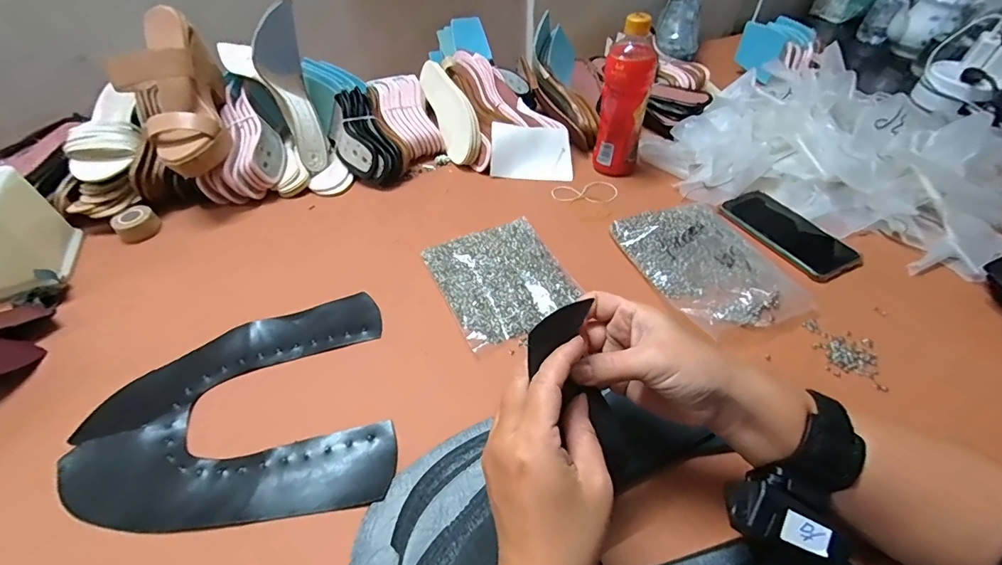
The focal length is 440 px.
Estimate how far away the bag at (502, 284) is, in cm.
52.5
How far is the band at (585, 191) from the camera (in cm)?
65.8
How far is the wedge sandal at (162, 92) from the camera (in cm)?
61.1
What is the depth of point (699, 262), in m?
0.510
